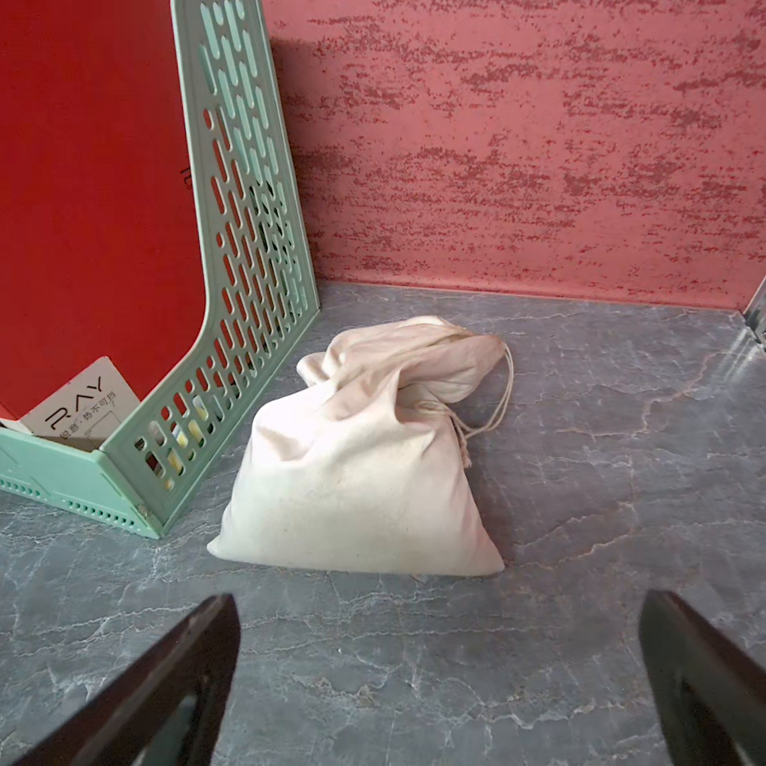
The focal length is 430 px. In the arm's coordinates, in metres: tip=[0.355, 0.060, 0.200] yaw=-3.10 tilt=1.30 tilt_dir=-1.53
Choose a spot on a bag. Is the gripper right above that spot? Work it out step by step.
Bag: at (353, 490)
Going straight down, the gripper lands: below the image
Offset right in the image ~ -0.043 m
Offset up in the image ~ 0.091 m
Image right, in the arm's axes = (cos(yaw), sin(yaw)) = (cos(-3.10), sin(-3.10)) = (-0.999, -0.042)
Image up, in the arm's axes = (-sin(yaw), cos(yaw)) = (0.042, -0.999)
Move = offset right * image right + offset up * image up = -0.043 * (-0.999, -0.042) + 0.091 * (0.042, -0.999) = (0.047, -0.089) m
Goal = tip + move = (0.355, 0.060) + (0.047, -0.089) = (0.402, -0.029) m
Length of the move = sqrt(0.047**2 + (-0.089)**2) = 0.101 m
Lined up (within 0.02 m)? 0.101 >= 0.02, so no
